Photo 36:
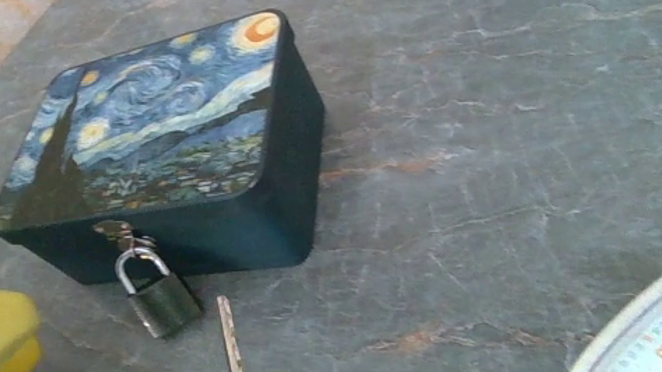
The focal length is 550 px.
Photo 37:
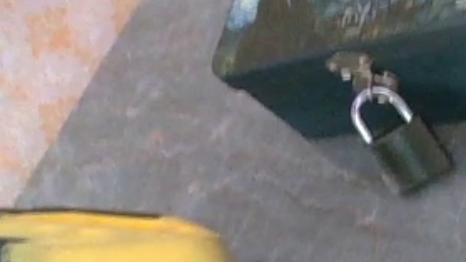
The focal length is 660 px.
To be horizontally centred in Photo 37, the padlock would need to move left.
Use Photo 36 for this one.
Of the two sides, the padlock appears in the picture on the left.
